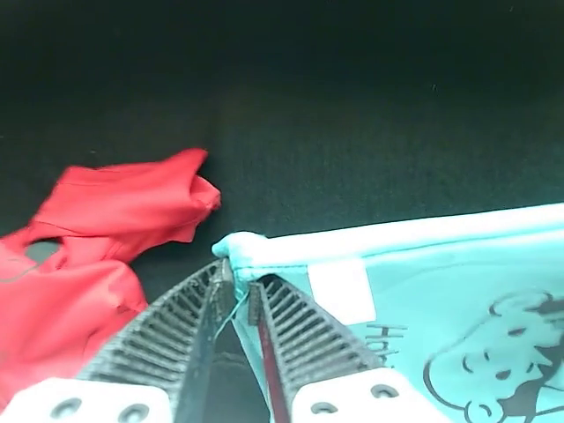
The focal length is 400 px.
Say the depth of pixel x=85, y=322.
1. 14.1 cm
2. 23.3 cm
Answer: 2. 23.3 cm
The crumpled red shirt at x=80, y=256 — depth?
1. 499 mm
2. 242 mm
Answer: 2. 242 mm
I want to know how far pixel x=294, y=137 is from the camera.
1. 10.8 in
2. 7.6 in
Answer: 1. 10.8 in
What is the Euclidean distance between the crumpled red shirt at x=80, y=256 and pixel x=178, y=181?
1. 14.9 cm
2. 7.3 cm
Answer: 2. 7.3 cm
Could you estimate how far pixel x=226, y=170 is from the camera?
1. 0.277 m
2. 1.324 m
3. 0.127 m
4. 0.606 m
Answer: 1. 0.277 m
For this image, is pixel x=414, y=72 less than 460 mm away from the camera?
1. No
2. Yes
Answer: 2. Yes
